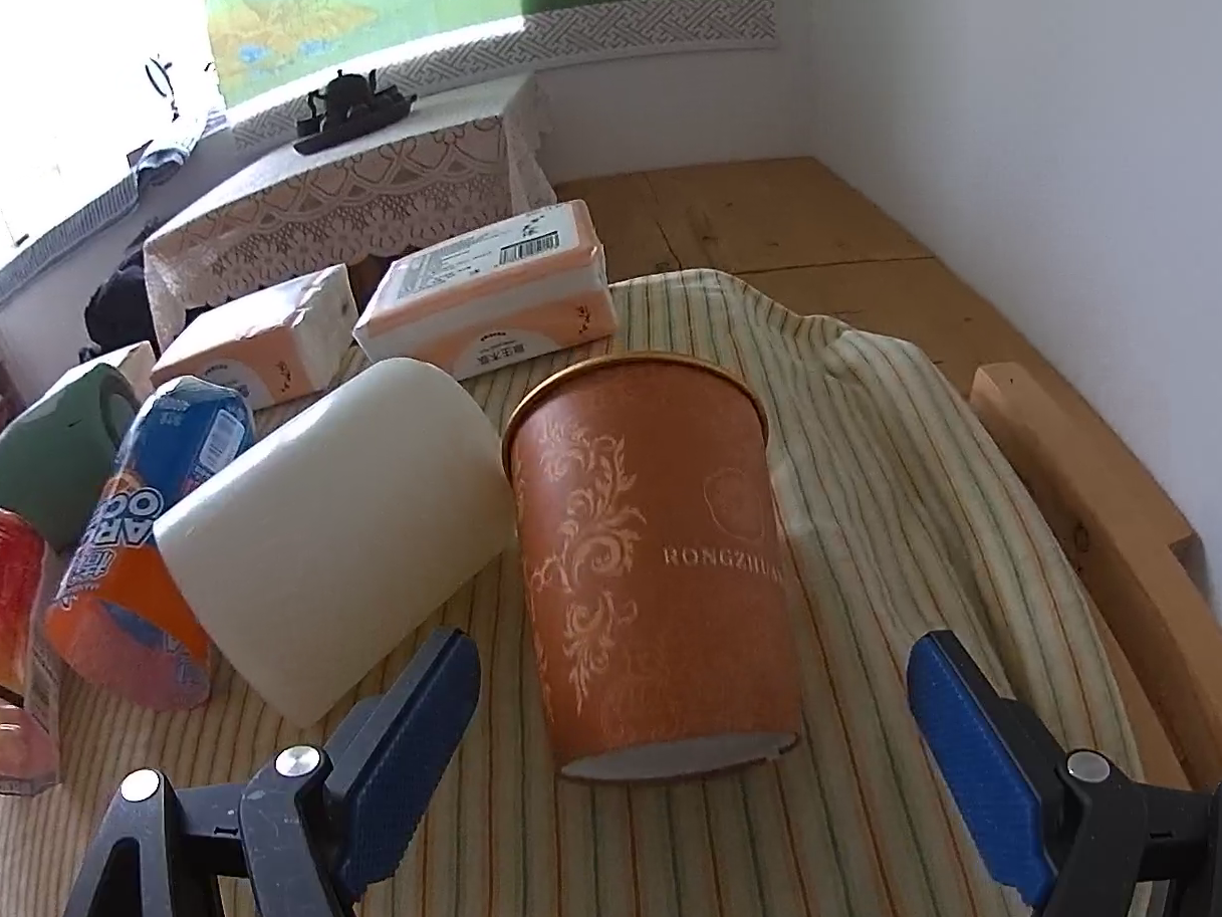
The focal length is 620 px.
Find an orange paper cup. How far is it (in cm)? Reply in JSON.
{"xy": [651, 542], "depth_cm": 11.8}
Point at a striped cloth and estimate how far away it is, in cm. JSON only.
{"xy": [807, 914], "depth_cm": 10.7}
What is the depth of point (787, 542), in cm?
18.6
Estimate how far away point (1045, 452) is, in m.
0.254
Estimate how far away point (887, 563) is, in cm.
19.2
